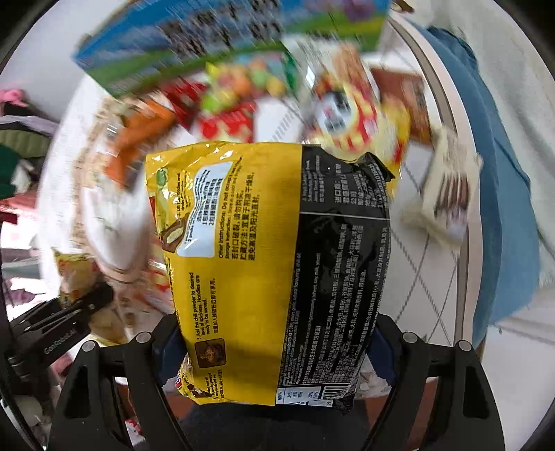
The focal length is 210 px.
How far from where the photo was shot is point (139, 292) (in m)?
0.18

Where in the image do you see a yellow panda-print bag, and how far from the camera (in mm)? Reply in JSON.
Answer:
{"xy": [350, 111], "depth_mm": 144}

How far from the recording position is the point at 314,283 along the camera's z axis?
0.07m

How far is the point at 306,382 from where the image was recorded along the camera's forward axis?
77 millimetres

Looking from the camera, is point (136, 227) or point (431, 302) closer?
point (431, 302)

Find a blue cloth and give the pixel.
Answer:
(500, 194)

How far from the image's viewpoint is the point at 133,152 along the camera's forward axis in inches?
6.92

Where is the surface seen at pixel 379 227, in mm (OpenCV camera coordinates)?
(34, -2, 65)

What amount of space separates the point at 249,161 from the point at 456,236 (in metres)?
0.18

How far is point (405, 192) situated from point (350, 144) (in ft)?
0.19

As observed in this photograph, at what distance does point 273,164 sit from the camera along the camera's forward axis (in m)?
0.07

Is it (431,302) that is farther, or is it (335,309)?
(431,302)

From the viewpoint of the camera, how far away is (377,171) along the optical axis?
0.243 feet

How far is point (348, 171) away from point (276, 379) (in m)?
0.09

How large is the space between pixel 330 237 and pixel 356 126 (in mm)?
124

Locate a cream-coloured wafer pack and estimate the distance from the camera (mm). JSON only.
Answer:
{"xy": [447, 194], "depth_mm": 137}

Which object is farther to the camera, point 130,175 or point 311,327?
point 130,175

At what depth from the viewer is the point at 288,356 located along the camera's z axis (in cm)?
7.3

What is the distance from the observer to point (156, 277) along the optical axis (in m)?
0.18

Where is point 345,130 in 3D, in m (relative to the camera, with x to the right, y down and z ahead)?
(0.052, -0.079, 0.144)
